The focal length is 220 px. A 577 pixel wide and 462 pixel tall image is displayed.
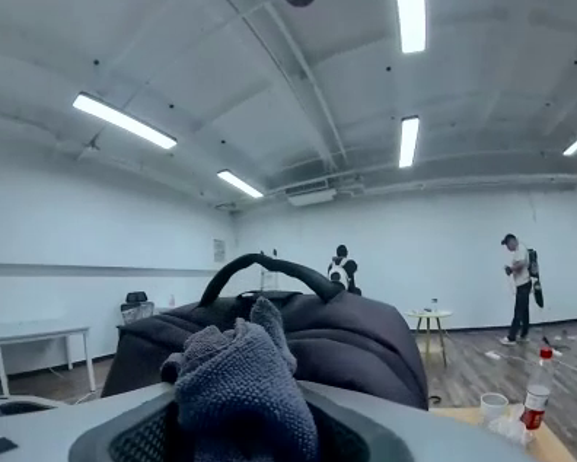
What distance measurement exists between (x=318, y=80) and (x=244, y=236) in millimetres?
3865

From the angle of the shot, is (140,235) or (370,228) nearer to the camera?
(140,235)

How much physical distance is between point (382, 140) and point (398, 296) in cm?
288.2

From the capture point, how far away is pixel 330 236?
187.40 inches

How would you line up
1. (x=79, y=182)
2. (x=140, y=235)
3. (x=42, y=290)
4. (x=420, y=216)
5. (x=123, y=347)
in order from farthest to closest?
(x=420, y=216) > (x=140, y=235) > (x=79, y=182) > (x=42, y=290) > (x=123, y=347)

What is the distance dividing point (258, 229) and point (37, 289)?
460.5cm

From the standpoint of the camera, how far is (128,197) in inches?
123.66

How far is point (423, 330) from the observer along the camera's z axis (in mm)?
3564

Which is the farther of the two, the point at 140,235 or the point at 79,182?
the point at 140,235

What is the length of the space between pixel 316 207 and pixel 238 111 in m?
2.69

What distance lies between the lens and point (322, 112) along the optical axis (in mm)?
3282

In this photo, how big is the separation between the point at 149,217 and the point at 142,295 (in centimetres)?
140.6

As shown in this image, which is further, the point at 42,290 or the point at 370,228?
the point at 370,228

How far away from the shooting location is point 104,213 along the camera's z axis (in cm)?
269.0

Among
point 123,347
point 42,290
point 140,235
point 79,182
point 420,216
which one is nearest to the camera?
point 123,347

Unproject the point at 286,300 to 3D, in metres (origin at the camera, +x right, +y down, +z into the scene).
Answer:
(-0.001, 0.068, 0.209)

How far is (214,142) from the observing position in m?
3.48

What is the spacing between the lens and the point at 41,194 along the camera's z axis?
183.4 cm

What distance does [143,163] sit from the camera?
3.10 meters

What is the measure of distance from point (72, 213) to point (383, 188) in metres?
5.21

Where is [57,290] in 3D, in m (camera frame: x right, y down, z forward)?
(-3.016, 0.664, 1.854)

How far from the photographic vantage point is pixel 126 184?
3.12 metres

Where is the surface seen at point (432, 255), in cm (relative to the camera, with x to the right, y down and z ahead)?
(269.8, 37.0, 393.3)
